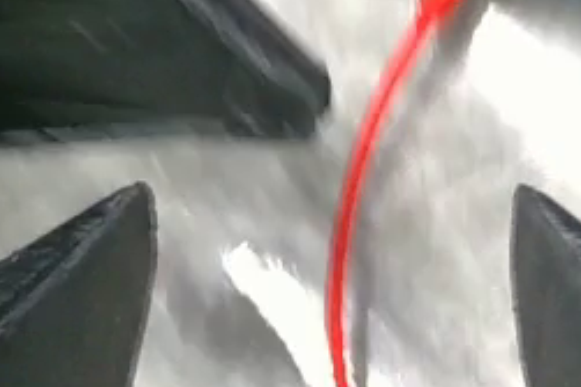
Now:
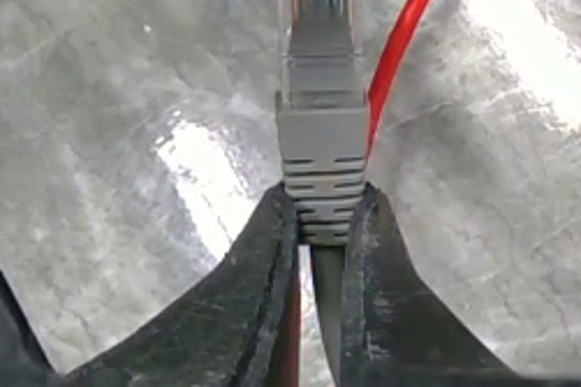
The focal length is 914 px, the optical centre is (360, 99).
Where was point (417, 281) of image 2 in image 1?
on the gripper
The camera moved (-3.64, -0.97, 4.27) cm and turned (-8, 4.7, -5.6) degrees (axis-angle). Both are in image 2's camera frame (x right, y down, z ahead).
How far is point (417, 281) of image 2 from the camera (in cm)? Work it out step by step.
In image 1: it moves with the camera, so can't triangulate
Depth by eye ≈ 10.2 cm
